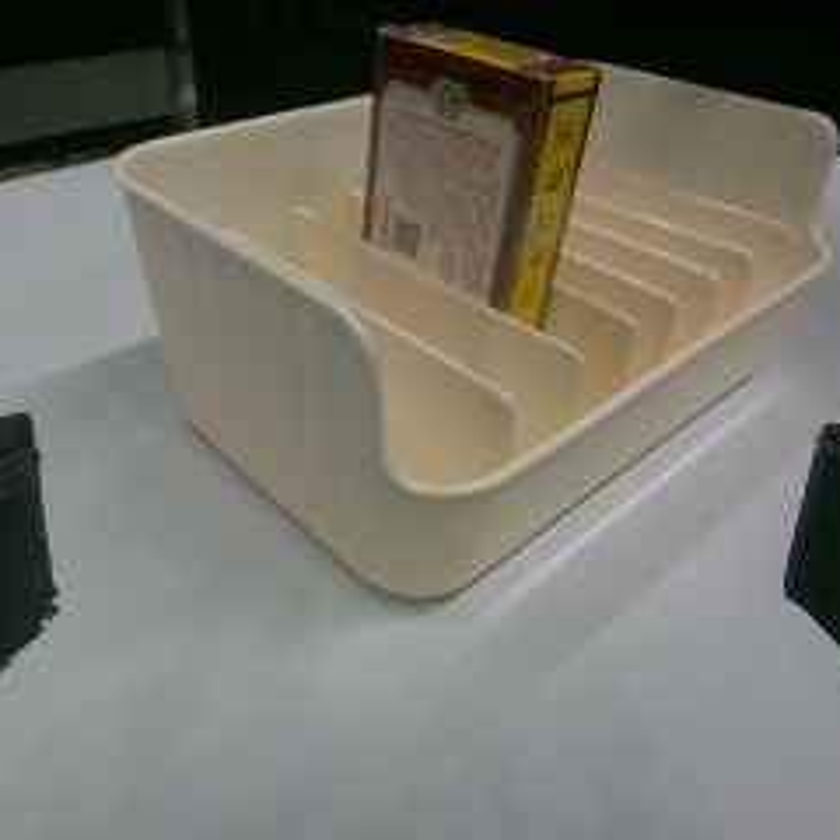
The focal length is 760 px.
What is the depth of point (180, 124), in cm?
184.8
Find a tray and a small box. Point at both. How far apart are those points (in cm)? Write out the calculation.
Tray: at (425, 421), depth ≈ 20.9 cm
Small box: at (484, 103), depth ≈ 20.5 cm
Gap in the image plane ≈ 8.8 cm
Depth gap = 20.9 − 20.5 = 0.4 cm
Straight-line distance = √(gap in the image plane² + depth gap²) = √(8.8² + 0.4²) = 8.8 cm
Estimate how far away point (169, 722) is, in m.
0.184
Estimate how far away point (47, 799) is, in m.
0.168
